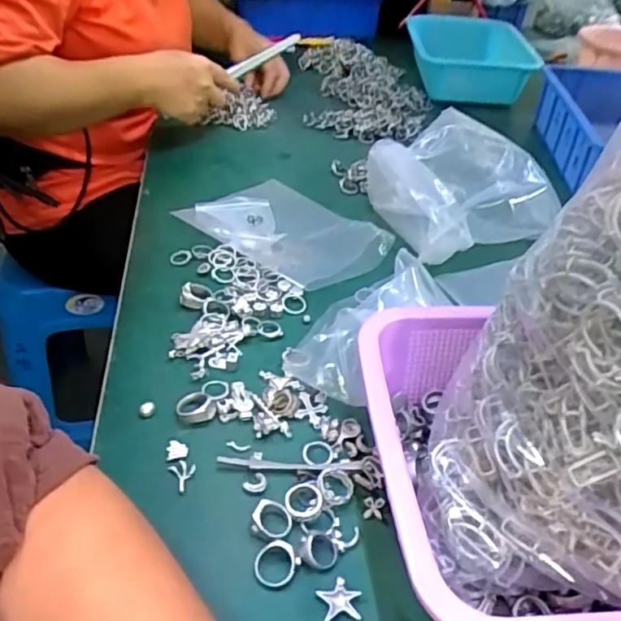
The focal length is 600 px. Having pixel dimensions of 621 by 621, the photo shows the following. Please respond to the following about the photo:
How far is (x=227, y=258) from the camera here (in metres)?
0.573

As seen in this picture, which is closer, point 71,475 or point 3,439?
point 3,439

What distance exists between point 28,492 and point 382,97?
0.814 m

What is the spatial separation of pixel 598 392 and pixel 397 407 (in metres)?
0.210

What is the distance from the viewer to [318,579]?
34.1cm

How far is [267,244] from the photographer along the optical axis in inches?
22.90

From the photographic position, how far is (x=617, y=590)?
10.70 inches

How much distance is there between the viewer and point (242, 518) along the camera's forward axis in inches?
14.36

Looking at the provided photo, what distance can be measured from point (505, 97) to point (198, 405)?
78.2cm

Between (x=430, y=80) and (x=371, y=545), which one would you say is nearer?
(x=371, y=545)

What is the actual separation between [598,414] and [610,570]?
87 mm

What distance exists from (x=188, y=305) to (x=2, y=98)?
334 millimetres

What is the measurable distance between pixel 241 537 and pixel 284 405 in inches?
4.21

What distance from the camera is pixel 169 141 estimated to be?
31.37 inches

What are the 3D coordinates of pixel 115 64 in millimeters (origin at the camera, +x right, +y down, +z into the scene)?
(-216, -272, 664)

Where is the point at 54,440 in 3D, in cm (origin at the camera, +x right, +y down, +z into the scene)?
(-13.3, 6.8, 31.2)

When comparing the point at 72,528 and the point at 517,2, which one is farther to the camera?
the point at 517,2

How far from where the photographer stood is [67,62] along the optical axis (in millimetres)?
648

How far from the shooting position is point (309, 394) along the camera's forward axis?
0.448 metres

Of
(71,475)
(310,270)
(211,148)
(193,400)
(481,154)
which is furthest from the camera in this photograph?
(211,148)

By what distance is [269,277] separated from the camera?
1.793ft

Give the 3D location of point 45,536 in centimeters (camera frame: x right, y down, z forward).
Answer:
(-12.3, 10.4, 27.8)

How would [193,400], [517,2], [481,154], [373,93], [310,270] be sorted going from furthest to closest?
[517,2], [373,93], [481,154], [310,270], [193,400]
